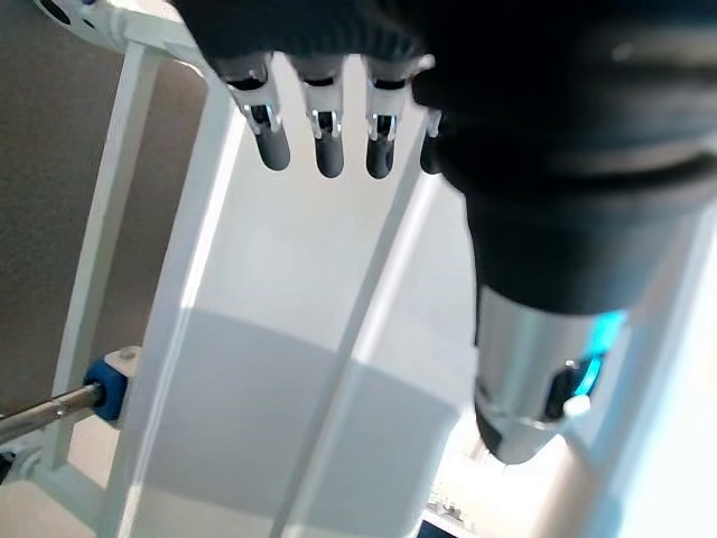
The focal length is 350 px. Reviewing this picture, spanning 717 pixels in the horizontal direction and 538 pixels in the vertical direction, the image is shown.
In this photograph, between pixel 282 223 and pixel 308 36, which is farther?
pixel 282 223

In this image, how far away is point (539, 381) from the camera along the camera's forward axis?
70mm

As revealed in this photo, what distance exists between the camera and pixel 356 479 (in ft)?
0.721

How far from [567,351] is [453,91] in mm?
49

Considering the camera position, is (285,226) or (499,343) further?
(285,226)

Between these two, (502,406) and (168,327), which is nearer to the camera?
(502,406)

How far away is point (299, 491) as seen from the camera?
230 millimetres

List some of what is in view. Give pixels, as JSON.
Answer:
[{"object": "white bed rails", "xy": [193, 225]}]

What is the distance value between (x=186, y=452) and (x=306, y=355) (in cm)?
12.1

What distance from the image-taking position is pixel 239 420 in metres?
0.241

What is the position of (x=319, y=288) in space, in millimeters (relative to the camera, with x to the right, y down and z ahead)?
(-30, 0, 222)

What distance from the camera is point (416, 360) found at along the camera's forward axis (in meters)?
0.208

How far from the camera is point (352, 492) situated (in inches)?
8.70

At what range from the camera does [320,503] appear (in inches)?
8.92

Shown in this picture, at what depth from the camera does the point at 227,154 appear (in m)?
0.230

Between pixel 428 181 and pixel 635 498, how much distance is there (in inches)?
7.72

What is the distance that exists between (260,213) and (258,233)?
0.043 ft

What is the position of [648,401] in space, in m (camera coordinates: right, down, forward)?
(0.137, 0.056, 0.172)
